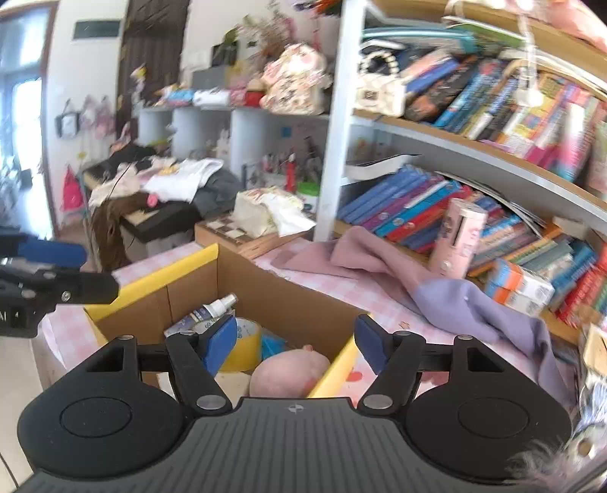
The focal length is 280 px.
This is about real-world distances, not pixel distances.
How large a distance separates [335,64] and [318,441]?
0.754 m

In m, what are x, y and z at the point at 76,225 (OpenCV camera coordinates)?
(-1.957, -0.249, 1.977)

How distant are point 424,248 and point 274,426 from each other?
2.082ft

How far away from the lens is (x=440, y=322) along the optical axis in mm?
441

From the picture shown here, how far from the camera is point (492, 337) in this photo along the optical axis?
41.1 centimetres

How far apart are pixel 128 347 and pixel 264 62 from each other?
1035mm

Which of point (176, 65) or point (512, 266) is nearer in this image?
point (512, 266)

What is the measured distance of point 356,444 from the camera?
4.3 centimetres

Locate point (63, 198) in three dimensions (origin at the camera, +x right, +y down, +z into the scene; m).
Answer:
(-1.979, -0.465, 1.789)

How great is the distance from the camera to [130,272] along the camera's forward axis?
0.492 metres

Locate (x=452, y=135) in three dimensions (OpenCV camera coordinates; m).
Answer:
(0.298, -0.222, 0.441)

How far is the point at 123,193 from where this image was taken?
742 mm

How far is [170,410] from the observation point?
0.164ft

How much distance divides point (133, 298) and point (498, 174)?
0.809m

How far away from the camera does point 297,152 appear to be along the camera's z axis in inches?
37.71

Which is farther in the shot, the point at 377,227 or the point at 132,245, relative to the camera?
the point at 132,245

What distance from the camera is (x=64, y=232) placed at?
1909 mm

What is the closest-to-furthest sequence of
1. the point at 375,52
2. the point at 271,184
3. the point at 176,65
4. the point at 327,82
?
the point at 375,52
the point at 327,82
the point at 271,184
the point at 176,65

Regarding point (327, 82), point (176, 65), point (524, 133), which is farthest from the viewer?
point (176, 65)

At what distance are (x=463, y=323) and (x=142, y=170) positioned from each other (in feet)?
3.293

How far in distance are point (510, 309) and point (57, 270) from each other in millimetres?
628

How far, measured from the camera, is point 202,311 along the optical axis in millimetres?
367

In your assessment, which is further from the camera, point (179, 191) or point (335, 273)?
point (179, 191)
